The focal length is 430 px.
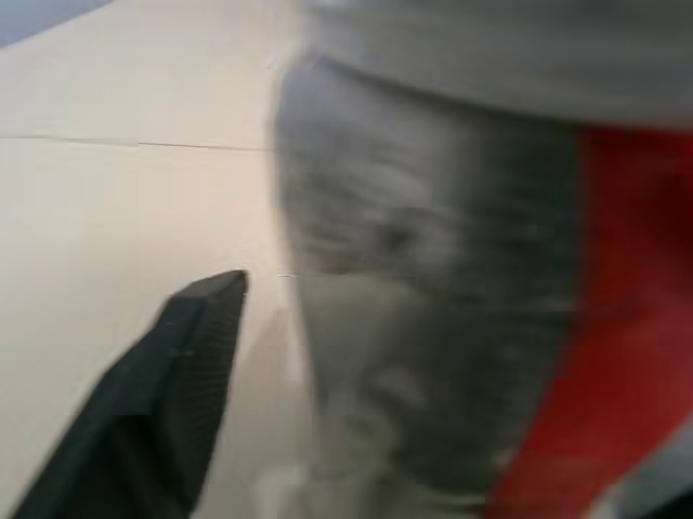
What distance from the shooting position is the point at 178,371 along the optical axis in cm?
6.3

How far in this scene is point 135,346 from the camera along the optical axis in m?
0.067

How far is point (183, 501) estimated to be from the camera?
68 millimetres

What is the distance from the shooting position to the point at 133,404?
0.195 feet

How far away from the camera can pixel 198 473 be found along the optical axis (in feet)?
0.229

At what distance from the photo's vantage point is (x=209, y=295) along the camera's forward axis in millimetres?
76

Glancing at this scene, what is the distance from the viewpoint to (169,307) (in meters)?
0.074
